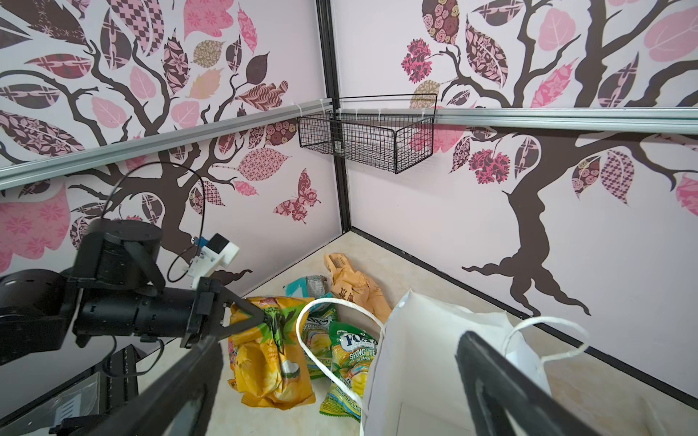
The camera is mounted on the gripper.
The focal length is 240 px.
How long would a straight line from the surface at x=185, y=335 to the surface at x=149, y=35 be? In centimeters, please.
55.9
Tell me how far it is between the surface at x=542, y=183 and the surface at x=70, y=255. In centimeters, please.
98.8
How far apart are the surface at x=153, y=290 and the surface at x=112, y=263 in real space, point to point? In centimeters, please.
5.6
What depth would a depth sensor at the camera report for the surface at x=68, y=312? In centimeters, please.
25.4
